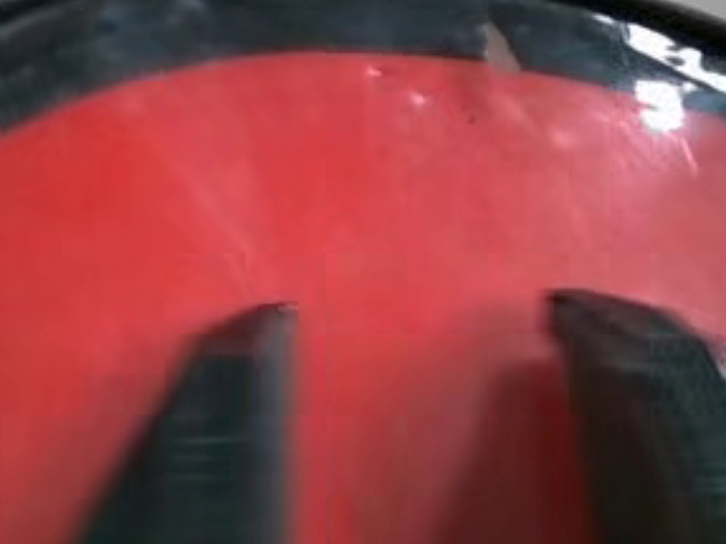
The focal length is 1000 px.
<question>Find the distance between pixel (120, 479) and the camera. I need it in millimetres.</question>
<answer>74mm</answer>
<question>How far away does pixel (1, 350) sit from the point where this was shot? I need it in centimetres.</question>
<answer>10.1cm</answer>
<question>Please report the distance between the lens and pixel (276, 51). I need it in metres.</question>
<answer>0.131m</answer>
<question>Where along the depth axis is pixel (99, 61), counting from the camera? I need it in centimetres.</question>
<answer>12.5cm</answer>
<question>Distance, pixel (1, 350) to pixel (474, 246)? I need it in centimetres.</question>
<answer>5.5cm</answer>
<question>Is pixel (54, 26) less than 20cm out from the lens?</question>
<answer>yes</answer>
